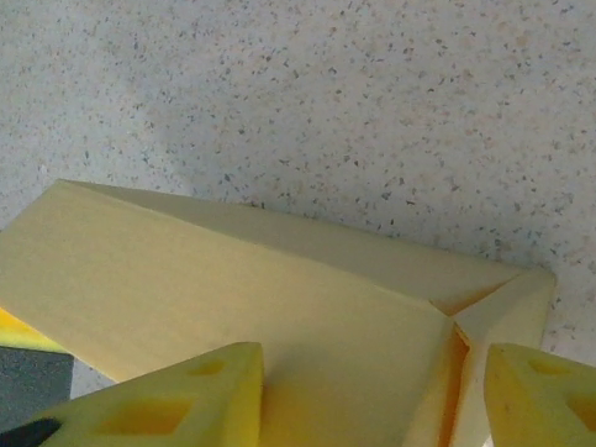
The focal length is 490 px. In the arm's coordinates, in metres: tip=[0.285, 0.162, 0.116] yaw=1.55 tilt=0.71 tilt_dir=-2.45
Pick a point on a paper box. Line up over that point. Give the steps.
Paper box: at (374, 326)
Where the gripper would land: (376, 368)
Error right in the picture ≈ 0.001 m
Error up in the picture ≈ 0.009 m
Picture right, in the arm's axes = (cos(yaw), sin(yaw)) = (cos(1.55), sin(1.55)) = (0.021, 1.000)
Picture up, in the arm's axes = (-sin(yaw), cos(yaw)) = (-1.000, 0.021)
Move = error right · picture right + error up · picture up = 0.001 · (0.021, 1.000) + 0.009 · (-1.000, 0.021) = (-0.009, 0.001) m
New position = tip + move = (0.285, 0.162) + (-0.009, 0.001) = (0.276, 0.163) m
Distance to move = √((-0.009)² + 0.001²) = 0.009 m
Lined up to begin with (within 0.02 m)? 0.009 < 0.02, so yes
